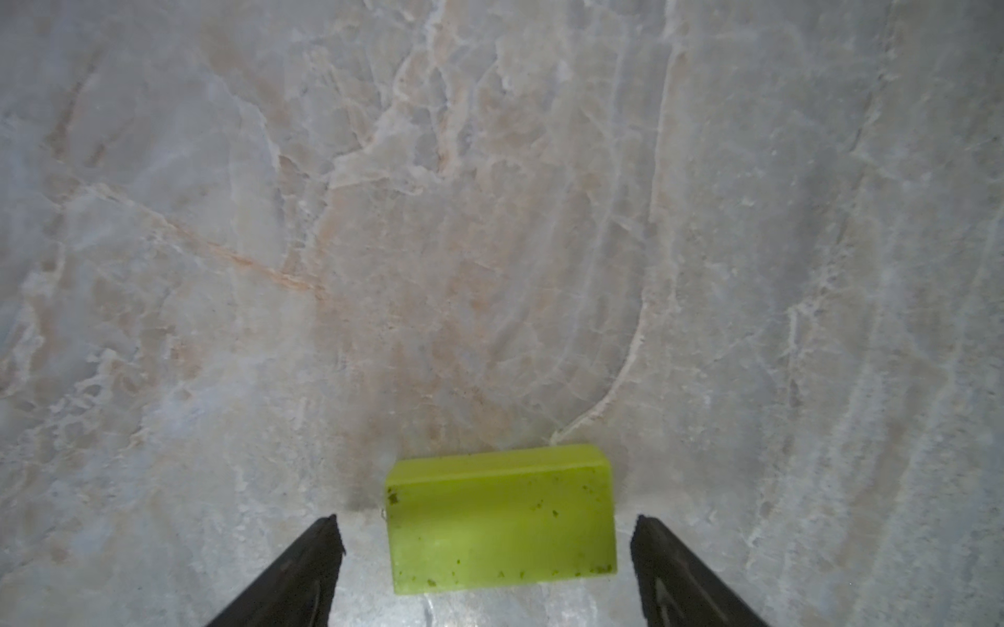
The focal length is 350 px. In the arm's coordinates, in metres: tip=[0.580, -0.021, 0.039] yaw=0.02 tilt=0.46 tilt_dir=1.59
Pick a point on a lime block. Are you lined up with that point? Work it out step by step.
Lime block: pixel (501, 519)
Where the gripper would land: (479, 539)
Error right in the image ≈ 0.006 m
Error up in the image ≈ 0.005 m
Image right, in the arm's axes = (cos(yaw), sin(yaw)) = (cos(0.02), sin(0.02)) = (1.000, 0.020)
Image up, in the arm's axes = (-sin(yaw), cos(yaw)) = (-0.020, 1.000)
Move = error right × image right + error up × image up = 0.006 × (1.000, 0.020) + 0.005 × (-0.020, 1.000) = (0.006, 0.005) m
Goal = tip + move = (0.580, -0.021) + (0.006, 0.005) = (0.586, -0.016) m
Distance to move = √(0.006² + 0.005²) = 0.008 m
Lined up (within 0.02 m)? 0.008 < 0.02, so yes
